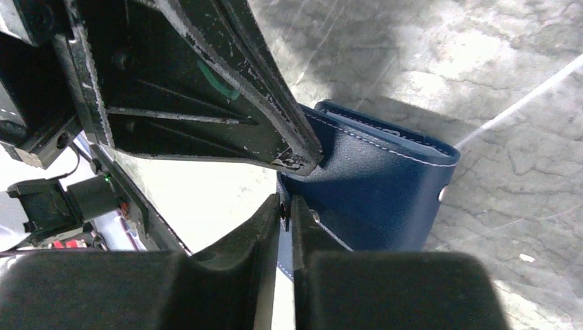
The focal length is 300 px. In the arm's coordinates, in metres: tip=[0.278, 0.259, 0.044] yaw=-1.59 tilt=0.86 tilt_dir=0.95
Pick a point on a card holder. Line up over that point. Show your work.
Card holder: at (373, 189)
Where the gripper would land: (326, 179)
Error right in the picture ≈ 0.042 m
Error up in the picture ≈ 0.019 m (measured parallel to the ground, though from here the point appears below the landing spot)
Picture right, in the arm's axes = (cos(yaw), sin(yaw)) = (cos(-1.59), sin(-1.59)) = (-0.019, -1.000)
Picture up, in the arm's axes = (-sin(yaw), cos(yaw)) = (1.000, -0.019)
Move = error right × picture right + error up × picture up = 0.042 × (-0.019, -1.000) + 0.019 × (1.000, -0.019) = (0.018, -0.042) m
Target = tip + move = (0.278, 0.259) + (0.018, -0.042) = (0.296, 0.217) m
Length of the move = √(0.018² + (-0.042)²) = 0.046 m
Lined up already (within 0.02 m)? 0.046 ≥ 0.02, so no
